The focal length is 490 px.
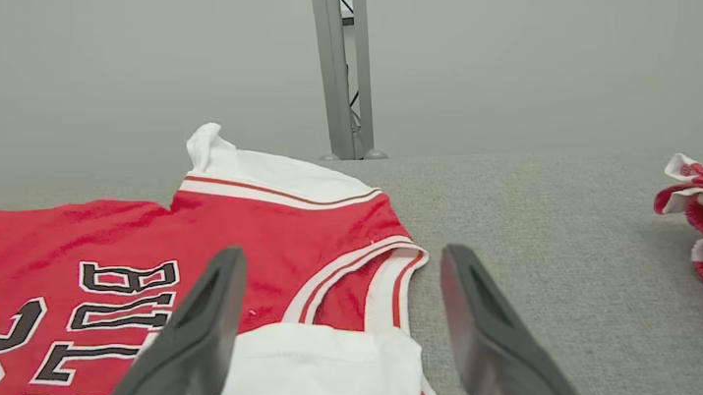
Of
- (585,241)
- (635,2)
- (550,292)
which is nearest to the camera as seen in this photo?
(550,292)

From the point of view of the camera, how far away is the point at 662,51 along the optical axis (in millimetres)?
652

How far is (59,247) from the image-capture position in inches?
12.25

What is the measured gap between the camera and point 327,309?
0.245 m

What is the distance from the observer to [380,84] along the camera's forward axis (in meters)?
0.707

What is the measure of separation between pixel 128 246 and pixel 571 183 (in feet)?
1.050

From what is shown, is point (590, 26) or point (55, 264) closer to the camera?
point (55, 264)

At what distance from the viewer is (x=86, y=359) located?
0.749 feet

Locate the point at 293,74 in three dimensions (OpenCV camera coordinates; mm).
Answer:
(-87, -177, 702)

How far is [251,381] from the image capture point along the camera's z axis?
19.8 centimetres

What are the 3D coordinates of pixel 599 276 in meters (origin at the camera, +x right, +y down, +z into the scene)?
(0.135, 0.043, 0.267)

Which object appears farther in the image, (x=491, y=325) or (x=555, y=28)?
(x=555, y=28)

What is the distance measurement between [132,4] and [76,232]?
46.6cm

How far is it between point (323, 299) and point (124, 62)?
614mm

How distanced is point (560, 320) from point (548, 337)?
14 mm

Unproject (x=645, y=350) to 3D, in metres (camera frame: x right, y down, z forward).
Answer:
(0.135, 0.070, 0.222)

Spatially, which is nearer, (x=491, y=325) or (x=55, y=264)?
(x=491, y=325)

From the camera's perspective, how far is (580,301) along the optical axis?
251 millimetres

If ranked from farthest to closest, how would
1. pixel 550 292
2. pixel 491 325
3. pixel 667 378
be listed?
pixel 550 292
pixel 667 378
pixel 491 325

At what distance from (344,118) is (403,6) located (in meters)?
0.176

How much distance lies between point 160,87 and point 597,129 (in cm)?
64.3

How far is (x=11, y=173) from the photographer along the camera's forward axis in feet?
2.659

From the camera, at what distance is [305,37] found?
67.6 cm
